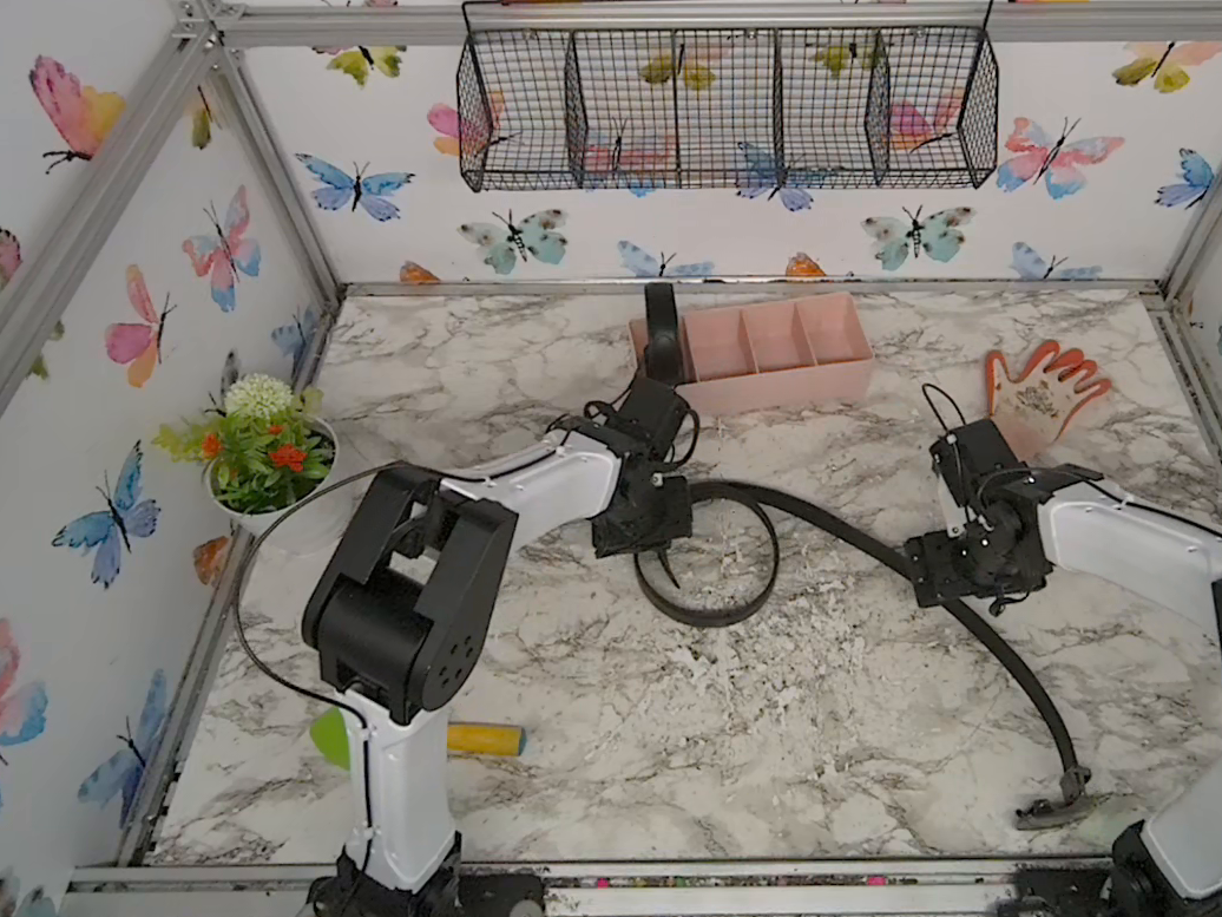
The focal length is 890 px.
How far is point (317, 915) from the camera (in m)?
0.743
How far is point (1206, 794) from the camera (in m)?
0.586
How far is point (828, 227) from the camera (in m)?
1.225
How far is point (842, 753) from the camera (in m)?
0.845
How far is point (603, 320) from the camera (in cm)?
119.4
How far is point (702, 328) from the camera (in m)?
1.146
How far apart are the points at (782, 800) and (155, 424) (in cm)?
73.0
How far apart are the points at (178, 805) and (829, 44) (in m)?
0.985
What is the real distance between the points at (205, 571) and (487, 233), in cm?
53.6
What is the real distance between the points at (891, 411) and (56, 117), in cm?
90.8
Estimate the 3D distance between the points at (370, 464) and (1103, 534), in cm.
80.7
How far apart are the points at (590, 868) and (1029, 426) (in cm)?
68.2
